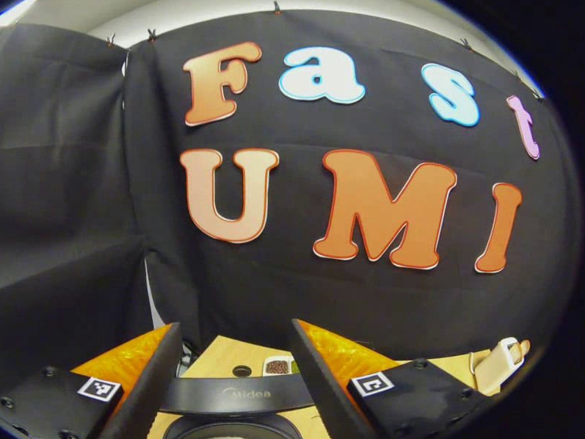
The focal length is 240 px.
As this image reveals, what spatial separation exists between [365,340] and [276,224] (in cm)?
50.4

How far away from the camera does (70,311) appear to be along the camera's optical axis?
15.98 inches

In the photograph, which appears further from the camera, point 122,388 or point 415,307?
point 415,307

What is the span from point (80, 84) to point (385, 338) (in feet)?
4.497

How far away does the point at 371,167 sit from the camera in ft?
1.799

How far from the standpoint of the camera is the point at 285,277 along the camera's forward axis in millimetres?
657

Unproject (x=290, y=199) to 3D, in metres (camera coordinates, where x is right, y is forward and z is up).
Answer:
(-0.005, 0.610, 0.059)

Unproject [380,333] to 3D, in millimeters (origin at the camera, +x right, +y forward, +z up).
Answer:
(295, 610, -381)

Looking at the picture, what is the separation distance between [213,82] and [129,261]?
2.513ft

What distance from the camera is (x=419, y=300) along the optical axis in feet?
1.852

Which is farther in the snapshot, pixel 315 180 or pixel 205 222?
pixel 205 222

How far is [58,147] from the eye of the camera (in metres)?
0.388

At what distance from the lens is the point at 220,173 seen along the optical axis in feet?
2.116

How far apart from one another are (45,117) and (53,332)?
0.737 m

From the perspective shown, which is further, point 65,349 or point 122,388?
point 65,349

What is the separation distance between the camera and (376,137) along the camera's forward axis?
1.756ft

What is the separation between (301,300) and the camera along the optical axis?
25.91 inches

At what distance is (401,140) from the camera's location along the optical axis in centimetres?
52.0

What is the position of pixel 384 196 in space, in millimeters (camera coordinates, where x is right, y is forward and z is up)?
(233, 552, 64)

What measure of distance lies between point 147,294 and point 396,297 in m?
0.901

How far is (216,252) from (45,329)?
62.8cm
